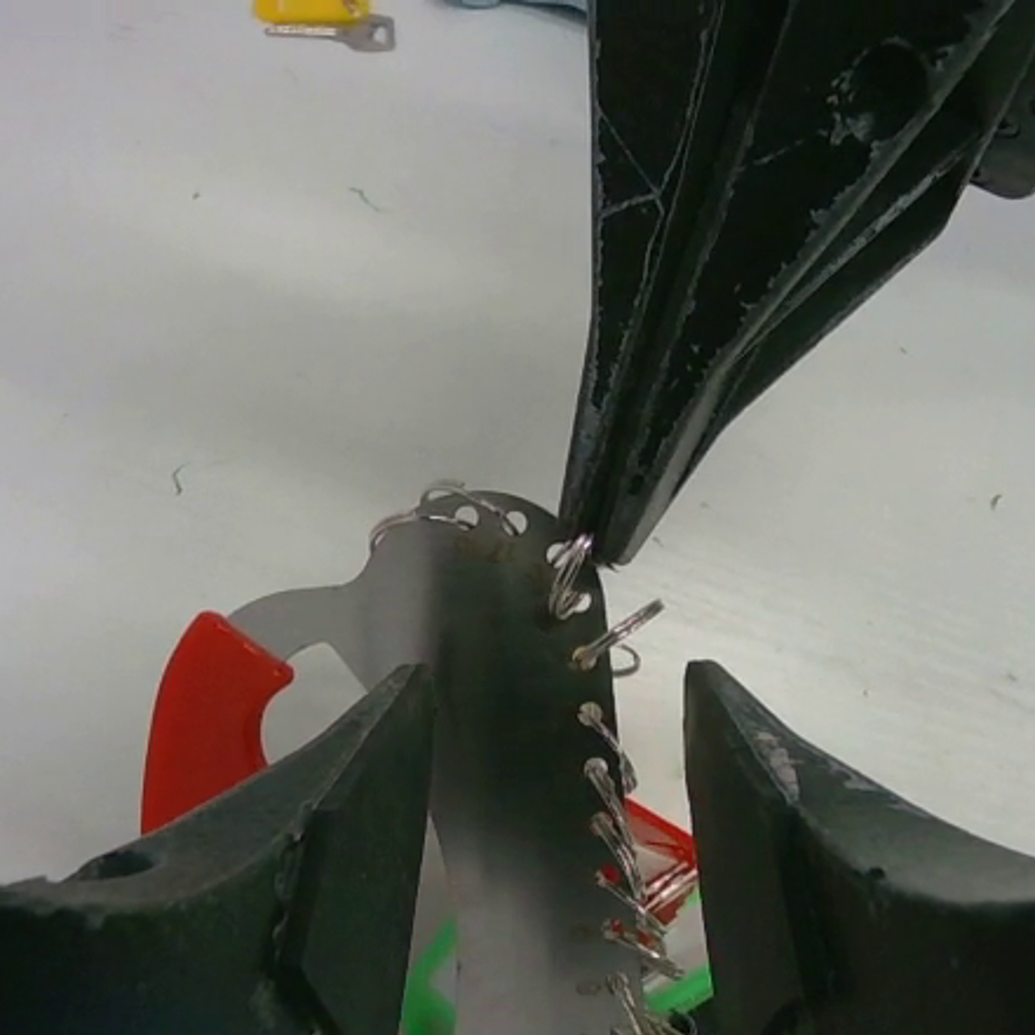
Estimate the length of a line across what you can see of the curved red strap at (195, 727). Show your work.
True span ≈ 2.0 cm
Edge pixels: (152, 714), (262, 749)
Span in pixels = √((262 − 152)² + (749 − 714)²) = 115 px
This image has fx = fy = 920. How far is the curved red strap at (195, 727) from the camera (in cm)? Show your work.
Distance from the camera = focal length × true span / span in pixels = 920 × 2.0 / 115 = 16.0 cm
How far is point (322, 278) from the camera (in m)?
0.306
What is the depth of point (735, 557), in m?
0.267
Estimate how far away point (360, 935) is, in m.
0.093
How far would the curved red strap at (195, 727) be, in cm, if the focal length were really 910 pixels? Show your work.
Distance from the camera = focal length × true span / span in pixels = 910 × 2.0 / 115 = 15.8 cm
